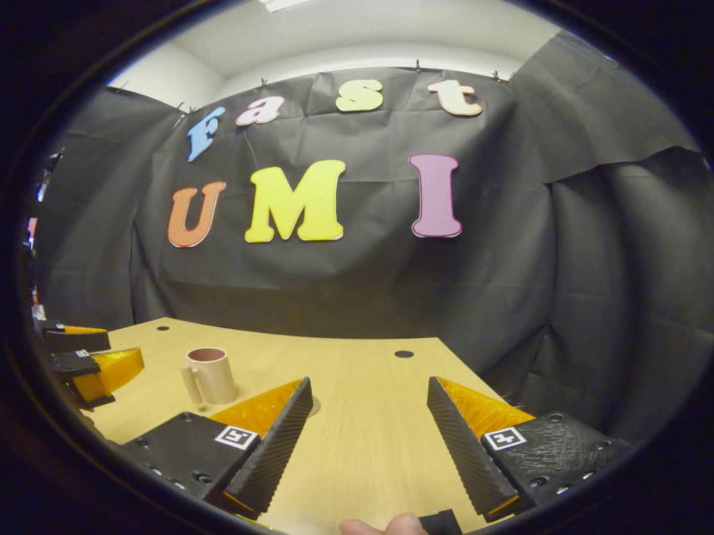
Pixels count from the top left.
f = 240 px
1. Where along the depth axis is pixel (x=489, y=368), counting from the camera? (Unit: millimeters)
Approx. 633 mm
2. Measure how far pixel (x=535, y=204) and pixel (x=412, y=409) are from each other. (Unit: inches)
Approx. 30.4 in
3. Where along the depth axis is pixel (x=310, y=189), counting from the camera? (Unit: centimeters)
Approx. 79.8 cm
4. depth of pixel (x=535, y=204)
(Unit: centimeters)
Approx. 60.8 cm
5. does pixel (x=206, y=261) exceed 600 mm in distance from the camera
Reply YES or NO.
YES
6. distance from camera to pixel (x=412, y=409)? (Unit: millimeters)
Approx. 339 mm
